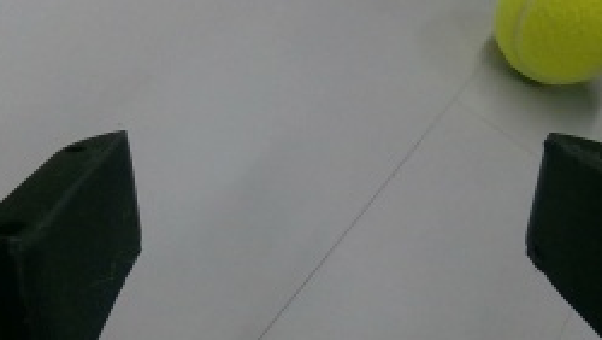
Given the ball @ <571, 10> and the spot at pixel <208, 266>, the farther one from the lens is the ball @ <571, 10>.
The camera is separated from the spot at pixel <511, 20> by 259 mm.
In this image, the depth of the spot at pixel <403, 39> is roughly 284 mm.
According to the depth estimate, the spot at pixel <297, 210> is 211 mm from the camera.
